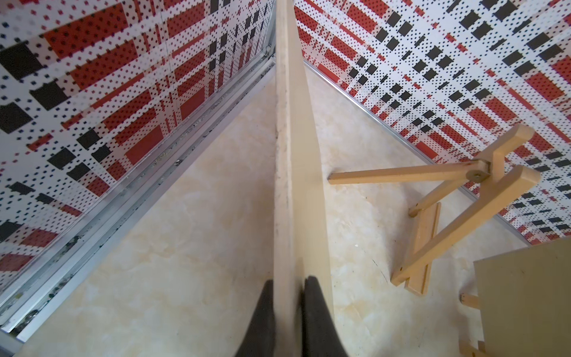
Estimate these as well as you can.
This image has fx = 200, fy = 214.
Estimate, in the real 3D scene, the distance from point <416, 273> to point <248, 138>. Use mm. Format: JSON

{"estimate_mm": 371}

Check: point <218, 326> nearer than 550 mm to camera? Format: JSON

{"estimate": true}

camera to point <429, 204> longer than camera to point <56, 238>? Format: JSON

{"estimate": true}

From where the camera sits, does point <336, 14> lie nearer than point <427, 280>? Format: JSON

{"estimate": false}

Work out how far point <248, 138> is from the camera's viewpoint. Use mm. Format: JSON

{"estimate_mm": 379}

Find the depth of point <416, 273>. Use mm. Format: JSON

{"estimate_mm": 343}

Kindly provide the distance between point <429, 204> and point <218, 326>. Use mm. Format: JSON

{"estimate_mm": 416}

